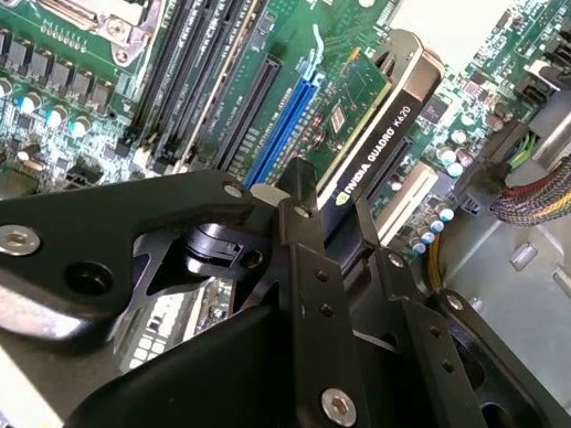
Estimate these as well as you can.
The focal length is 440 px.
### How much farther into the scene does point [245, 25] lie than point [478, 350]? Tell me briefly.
Approximately 108 millimetres.

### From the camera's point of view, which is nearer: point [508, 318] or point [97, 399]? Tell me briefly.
Point [97, 399] is nearer.

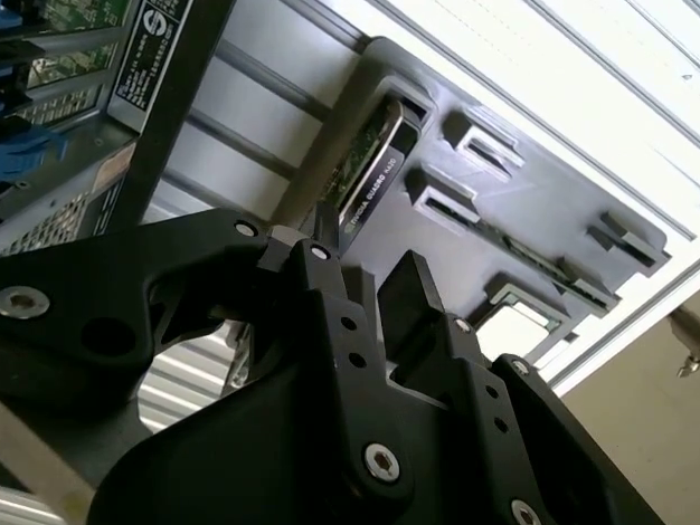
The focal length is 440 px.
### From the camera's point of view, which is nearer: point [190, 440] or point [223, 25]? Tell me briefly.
Point [190, 440] is nearer.

